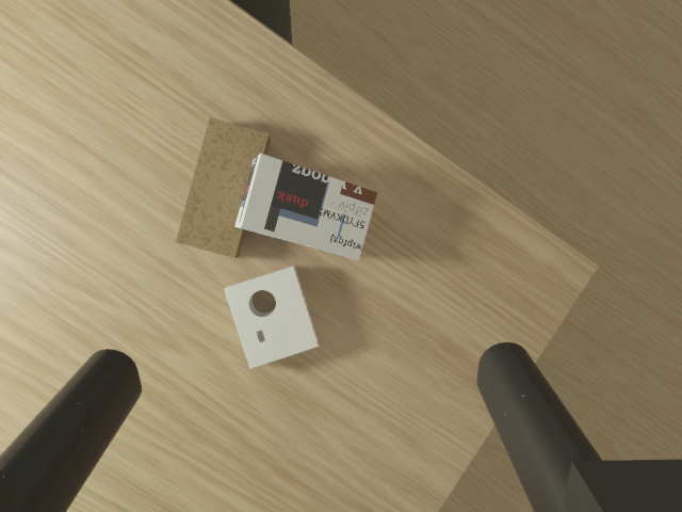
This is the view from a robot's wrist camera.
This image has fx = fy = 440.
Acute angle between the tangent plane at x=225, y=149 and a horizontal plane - 0°
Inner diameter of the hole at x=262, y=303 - 2 centimeters
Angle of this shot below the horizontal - 85°
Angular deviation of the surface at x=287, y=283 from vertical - 90°
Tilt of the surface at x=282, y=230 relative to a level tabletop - 15°
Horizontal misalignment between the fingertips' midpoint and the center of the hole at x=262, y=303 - 4 centimeters
